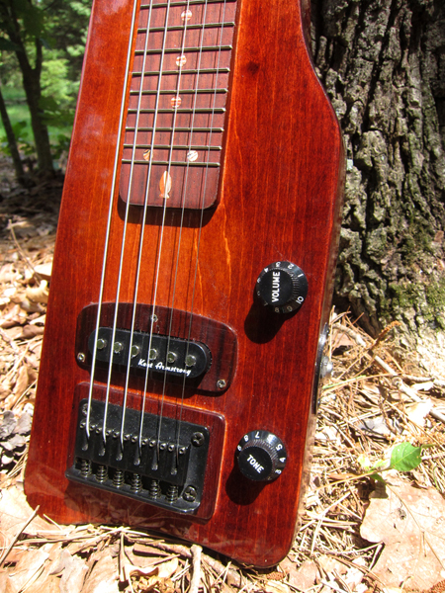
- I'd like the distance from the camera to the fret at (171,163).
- approximately 34 centimeters
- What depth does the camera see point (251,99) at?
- approximately 33 centimeters
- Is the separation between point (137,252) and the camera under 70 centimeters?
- yes
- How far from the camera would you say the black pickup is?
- approximately 33 centimeters
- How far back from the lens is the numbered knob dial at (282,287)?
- approximately 31 centimeters
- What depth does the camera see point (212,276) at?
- approximately 33 centimeters
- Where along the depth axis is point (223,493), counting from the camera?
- approximately 32 centimeters
